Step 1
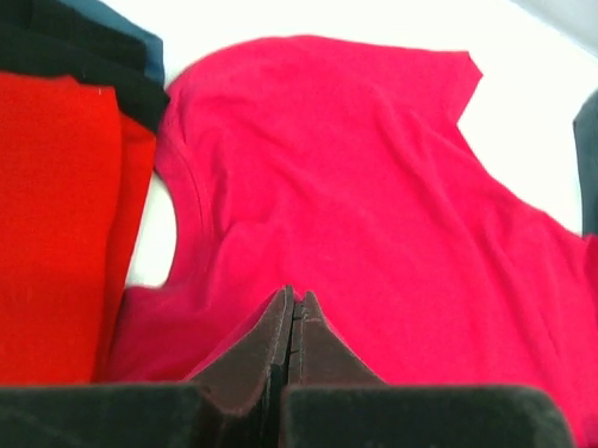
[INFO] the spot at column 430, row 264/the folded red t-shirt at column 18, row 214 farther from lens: spot at column 430, row 264
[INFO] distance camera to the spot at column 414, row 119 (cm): 41.9
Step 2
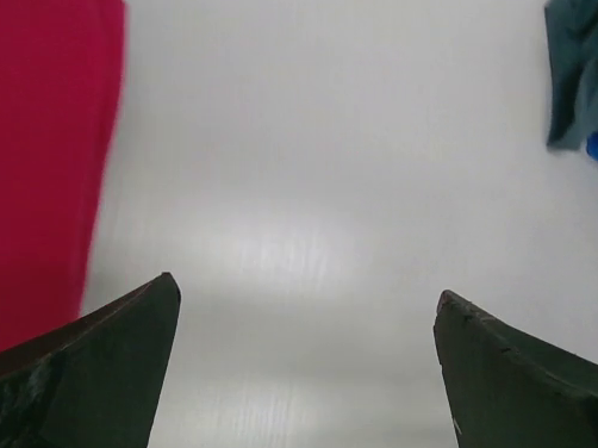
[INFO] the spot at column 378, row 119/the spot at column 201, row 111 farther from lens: spot at column 378, row 119
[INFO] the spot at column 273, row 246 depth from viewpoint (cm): 34.2
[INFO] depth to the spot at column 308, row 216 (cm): 35.8
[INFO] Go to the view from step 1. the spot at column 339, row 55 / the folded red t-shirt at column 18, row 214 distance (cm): 27.5
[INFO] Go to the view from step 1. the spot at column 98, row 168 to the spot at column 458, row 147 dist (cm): 32.0
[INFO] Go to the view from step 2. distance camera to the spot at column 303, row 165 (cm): 35.6
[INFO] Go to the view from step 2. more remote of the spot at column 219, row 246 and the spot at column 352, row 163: spot at column 352, row 163
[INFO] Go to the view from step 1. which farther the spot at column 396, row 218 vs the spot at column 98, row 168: spot at column 396, row 218
